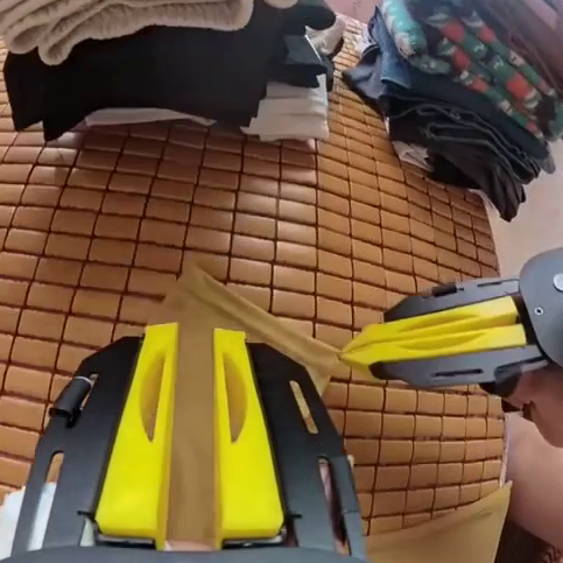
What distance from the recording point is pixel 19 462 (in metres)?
0.162

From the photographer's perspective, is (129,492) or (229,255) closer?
(129,492)

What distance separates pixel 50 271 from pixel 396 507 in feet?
1.240

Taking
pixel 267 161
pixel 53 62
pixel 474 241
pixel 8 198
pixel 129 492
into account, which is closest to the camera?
pixel 129 492

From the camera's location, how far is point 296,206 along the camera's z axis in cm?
33.2

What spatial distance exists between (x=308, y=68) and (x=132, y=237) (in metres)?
0.235

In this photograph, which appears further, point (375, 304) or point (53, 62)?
point (375, 304)

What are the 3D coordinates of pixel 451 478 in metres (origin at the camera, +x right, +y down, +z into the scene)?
(0.194, 0.196, 0.293)

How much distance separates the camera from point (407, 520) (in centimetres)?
25.7

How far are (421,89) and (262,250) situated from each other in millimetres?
289

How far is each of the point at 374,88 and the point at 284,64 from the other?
246 mm

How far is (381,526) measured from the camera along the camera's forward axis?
24.6 centimetres

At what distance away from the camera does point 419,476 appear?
0.913ft

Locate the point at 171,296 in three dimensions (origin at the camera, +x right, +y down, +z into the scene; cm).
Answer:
(-8.8, 1.1, 25.4)

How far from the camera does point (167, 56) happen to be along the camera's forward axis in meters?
0.213

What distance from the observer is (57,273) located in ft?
0.742

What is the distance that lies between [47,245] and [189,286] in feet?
0.429

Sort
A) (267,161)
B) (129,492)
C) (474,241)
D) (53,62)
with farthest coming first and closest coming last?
(474,241)
(267,161)
(53,62)
(129,492)

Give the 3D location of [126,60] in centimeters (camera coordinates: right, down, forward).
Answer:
(-10.7, -17.7, 20.5)

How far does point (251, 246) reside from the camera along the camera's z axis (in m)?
0.297

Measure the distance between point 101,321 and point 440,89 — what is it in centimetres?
44.6

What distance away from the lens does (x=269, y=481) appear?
0.210 feet
